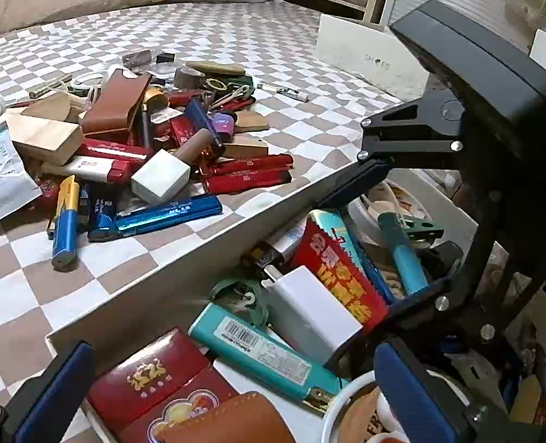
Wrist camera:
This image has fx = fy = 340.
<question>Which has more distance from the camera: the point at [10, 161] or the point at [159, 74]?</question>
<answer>The point at [159, 74].</answer>
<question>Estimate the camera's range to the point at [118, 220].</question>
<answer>22.5 cm.</answer>
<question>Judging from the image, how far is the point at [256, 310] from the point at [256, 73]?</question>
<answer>48.8 cm.</answer>
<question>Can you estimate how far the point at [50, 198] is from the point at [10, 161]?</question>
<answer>5.0 cm.</answer>
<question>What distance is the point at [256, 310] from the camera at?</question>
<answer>17.3 cm.</answer>
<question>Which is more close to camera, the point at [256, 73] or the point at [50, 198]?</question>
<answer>The point at [50, 198].</answer>
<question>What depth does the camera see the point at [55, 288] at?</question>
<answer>16.7 cm.</answer>
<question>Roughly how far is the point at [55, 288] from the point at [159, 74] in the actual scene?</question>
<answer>39.4 cm.</answer>
